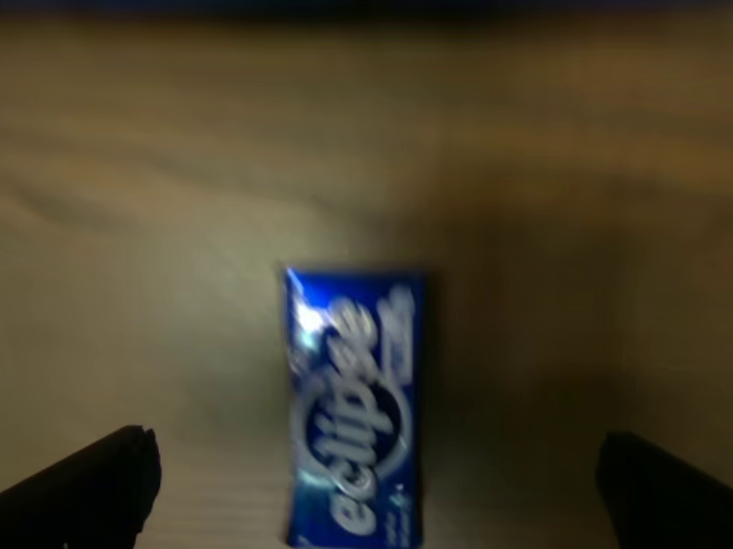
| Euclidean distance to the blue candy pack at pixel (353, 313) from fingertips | 38 mm |
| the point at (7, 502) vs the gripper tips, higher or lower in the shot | lower |
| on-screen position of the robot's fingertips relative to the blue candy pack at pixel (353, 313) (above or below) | below |
